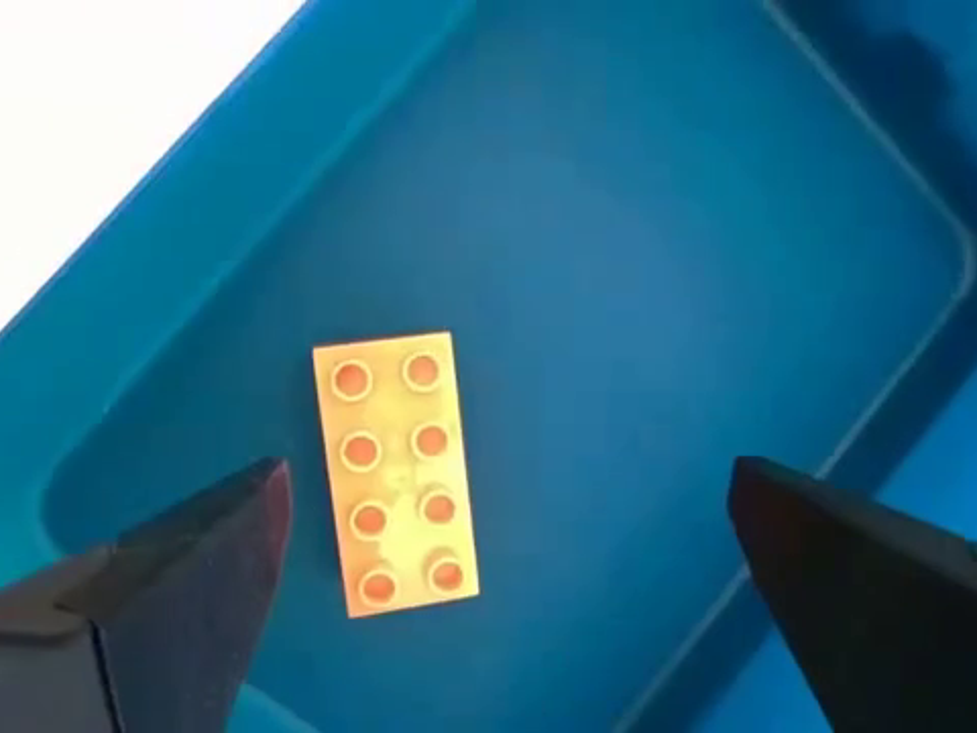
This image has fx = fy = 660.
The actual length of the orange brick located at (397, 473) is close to 6.2 cm.
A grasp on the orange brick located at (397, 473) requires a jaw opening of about 3.1 cm.
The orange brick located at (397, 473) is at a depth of 14.8 cm.
